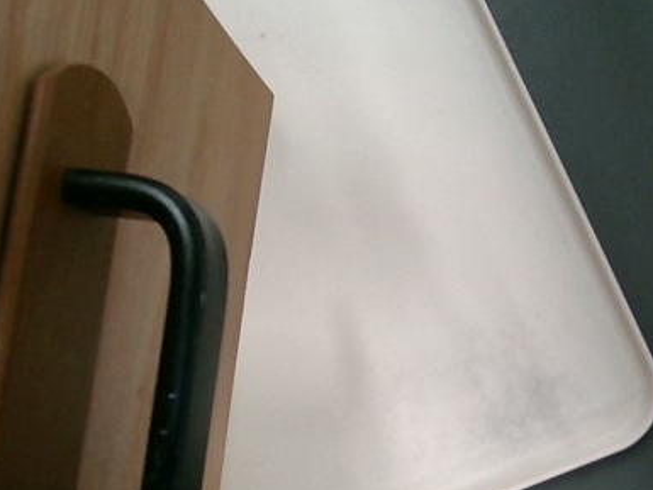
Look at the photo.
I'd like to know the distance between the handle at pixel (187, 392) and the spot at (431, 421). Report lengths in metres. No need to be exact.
Around 0.27 metres.
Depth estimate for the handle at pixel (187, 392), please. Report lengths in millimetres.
Around 113 millimetres.
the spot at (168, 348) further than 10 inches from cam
No.
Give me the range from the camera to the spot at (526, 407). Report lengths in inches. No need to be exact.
Around 14 inches.
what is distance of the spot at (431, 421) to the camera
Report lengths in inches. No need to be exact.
Around 14 inches.
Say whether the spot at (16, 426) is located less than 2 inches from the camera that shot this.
No.
